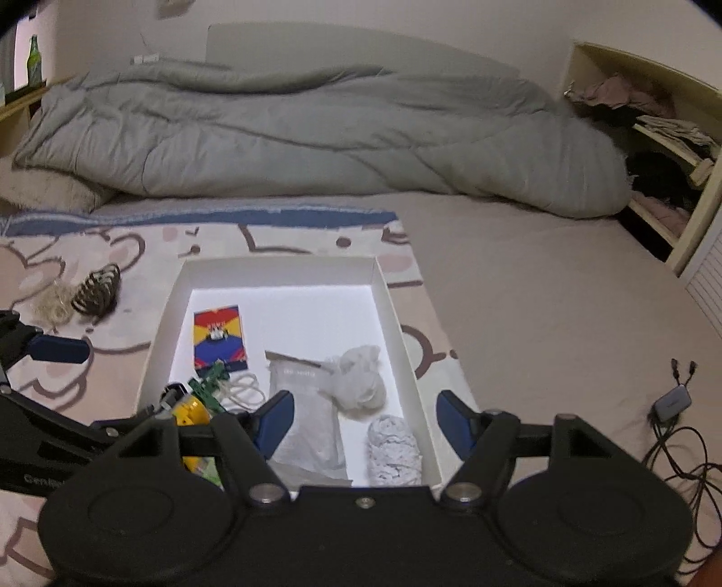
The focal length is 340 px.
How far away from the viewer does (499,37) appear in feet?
2.892

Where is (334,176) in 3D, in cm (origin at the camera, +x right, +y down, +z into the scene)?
(-7.2, -29.3, 67.9)

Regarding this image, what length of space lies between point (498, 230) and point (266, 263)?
1.666 feet

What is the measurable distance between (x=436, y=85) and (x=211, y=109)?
0.653m

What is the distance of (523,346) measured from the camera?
0.457 metres

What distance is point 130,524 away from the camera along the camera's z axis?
0.124 feet

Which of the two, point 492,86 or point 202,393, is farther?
point 492,86

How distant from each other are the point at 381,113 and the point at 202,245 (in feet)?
1.716

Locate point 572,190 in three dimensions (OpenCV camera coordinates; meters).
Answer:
(0.582, -0.349, 0.783)

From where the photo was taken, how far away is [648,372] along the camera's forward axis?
1.460 ft

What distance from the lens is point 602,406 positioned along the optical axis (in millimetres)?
389

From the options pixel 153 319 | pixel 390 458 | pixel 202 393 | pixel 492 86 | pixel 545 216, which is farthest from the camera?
pixel 492 86

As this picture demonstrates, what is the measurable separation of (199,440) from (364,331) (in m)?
0.348

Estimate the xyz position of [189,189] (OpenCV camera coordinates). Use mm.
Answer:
(-385, -267, 618)

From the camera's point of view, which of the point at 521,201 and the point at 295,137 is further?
the point at 521,201

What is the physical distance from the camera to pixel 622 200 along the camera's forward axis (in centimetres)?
81.8

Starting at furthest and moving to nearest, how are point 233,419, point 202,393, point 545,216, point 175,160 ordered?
point 545,216
point 175,160
point 202,393
point 233,419

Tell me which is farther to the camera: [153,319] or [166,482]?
[153,319]

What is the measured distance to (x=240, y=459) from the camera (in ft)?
0.215

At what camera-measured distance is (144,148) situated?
1.841 ft

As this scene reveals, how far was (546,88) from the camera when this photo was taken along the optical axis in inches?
40.66

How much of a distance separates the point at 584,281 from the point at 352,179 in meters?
0.550

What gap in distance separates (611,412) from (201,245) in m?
0.680
